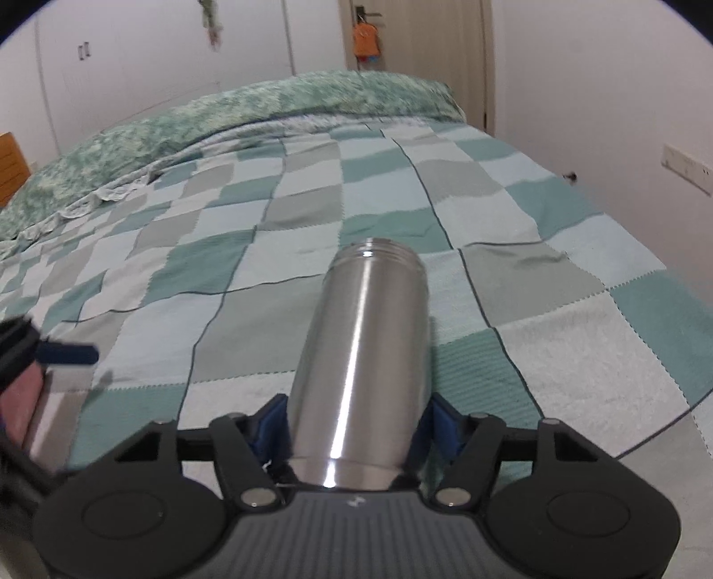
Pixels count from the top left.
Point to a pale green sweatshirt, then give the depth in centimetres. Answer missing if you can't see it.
missing
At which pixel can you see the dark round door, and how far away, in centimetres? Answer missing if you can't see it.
missing
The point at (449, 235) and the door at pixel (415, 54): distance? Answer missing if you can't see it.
192.3 centimeters
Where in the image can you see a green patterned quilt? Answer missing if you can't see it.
(268, 107)
